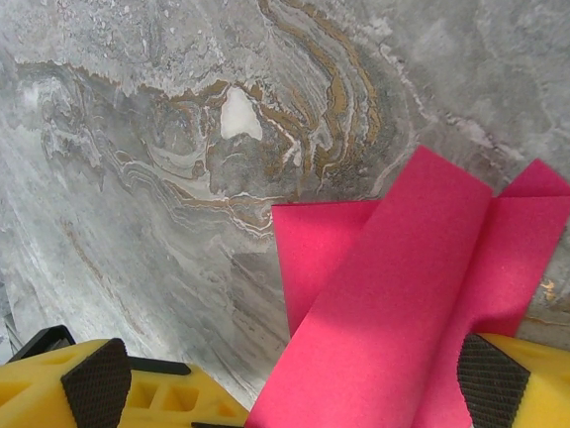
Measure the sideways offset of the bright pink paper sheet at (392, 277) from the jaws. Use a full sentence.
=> To line the gripper up with the bright pink paper sheet, it needs to move 0.8 inches right.
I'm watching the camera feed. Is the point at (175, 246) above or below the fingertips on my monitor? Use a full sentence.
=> In the picture, the point at (175, 246) is above the fingertips.
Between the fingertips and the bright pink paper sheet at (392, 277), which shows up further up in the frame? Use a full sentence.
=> The bright pink paper sheet at (392, 277) is further up in the frame.
